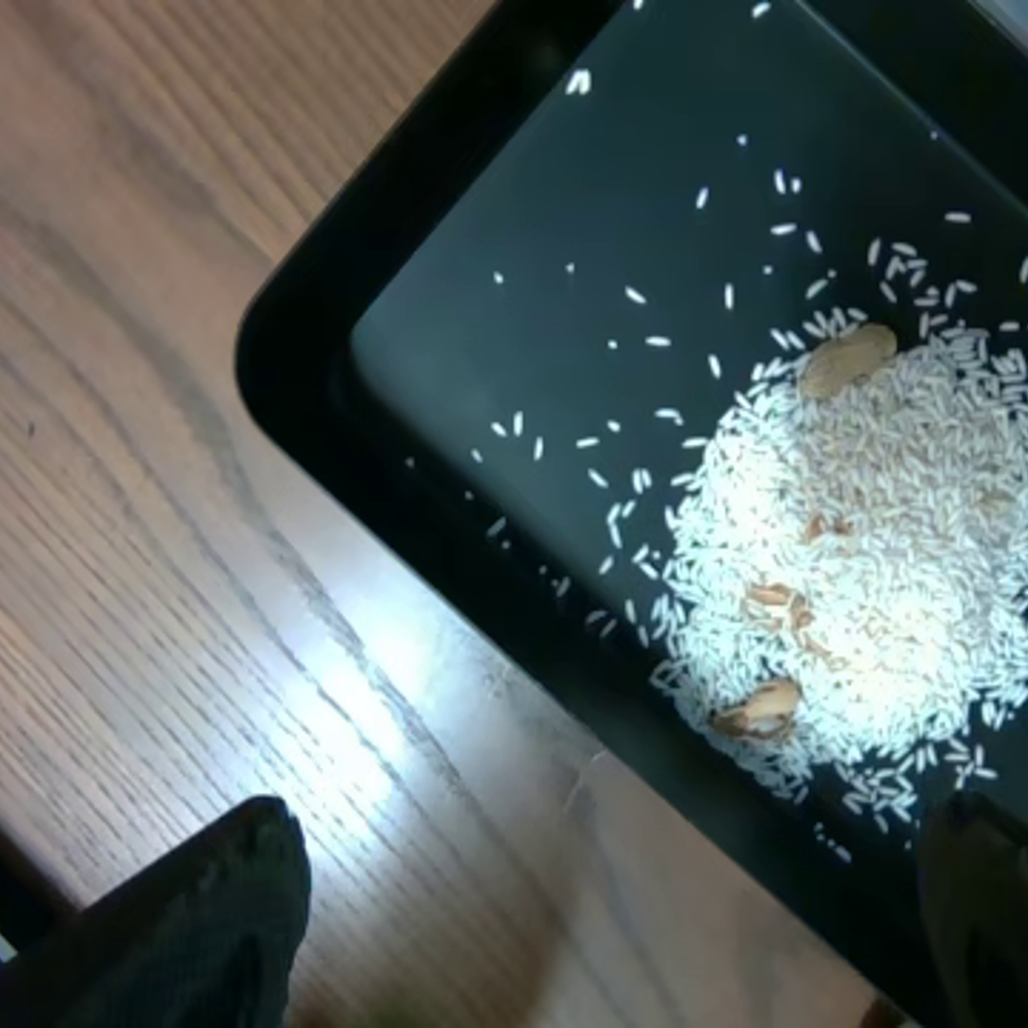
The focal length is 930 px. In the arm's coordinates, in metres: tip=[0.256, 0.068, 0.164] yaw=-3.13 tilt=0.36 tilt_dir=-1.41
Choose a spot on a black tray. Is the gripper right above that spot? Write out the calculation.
Black tray: pixel (529, 184)
Where the gripper would land: (634, 575)
Offset right in the picture ≈ -0.031 m
Offset up in the picture ≈ 0.109 m
Picture right, in the arm's axes = (cos(yaw), sin(yaw)) = (cos(-3.13), sin(-3.13)) = (-1.000, -0.012)
Picture up, in the arm's axes = (-sin(yaw), cos(yaw)) = (0.012, -1.000)
Move = offset right × picture right + offset up × picture up = -0.031 × (-1.000, -0.012) + 0.109 × (0.012, -1.000) = (0.032, -0.109) m
New position = tip + move = (0.256, 0.068) + (0.032, -0.109) = (0.288, -0.041) m
Distance to move = √(0.032² + (-0.109)²) = 0.114 m
Lined up (within 0.02 m)? 0.114 ≥ 0.02, so no
